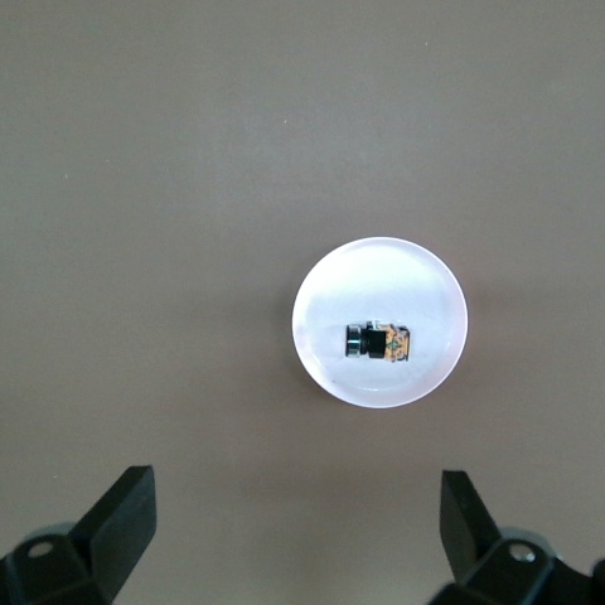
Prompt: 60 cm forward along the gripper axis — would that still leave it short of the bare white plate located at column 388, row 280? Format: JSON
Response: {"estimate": false}

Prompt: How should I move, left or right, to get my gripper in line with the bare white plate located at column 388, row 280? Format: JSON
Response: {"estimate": "right"}

